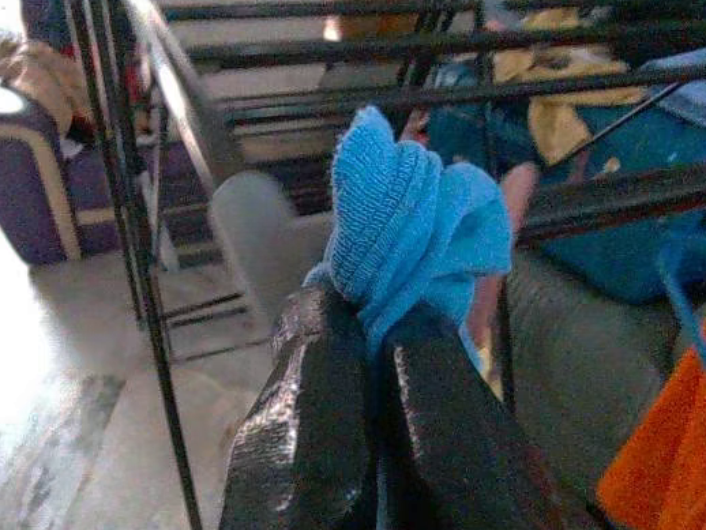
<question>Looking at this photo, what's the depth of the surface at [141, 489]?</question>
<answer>942 mm</answer>
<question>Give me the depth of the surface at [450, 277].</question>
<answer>88 mm</answer>
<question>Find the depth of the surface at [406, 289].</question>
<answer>80 mm</answer>
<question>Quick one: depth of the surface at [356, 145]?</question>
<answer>77 mm</answer>
